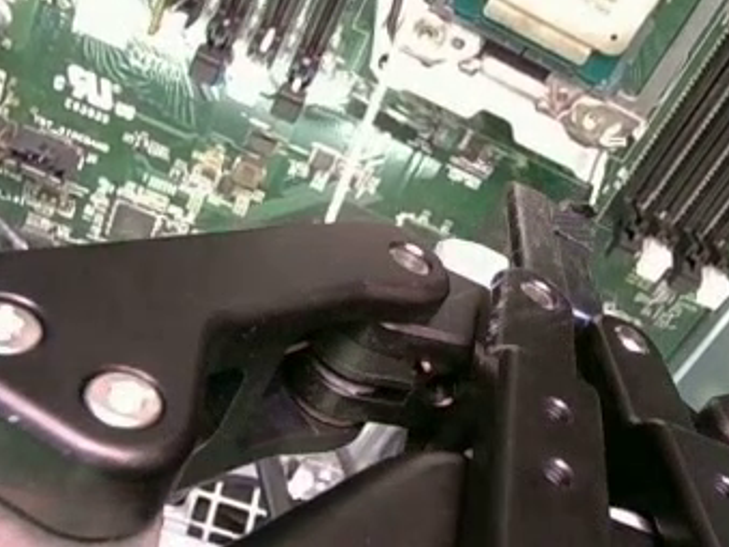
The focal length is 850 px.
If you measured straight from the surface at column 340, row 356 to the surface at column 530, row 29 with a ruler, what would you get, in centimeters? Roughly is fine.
12 centimeters.
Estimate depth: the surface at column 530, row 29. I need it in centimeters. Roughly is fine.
20 centimeters.
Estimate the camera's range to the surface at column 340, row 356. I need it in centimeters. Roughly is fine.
11 centimeters.
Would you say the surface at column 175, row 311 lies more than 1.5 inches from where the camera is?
Yes.
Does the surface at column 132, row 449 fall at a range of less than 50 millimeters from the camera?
No.
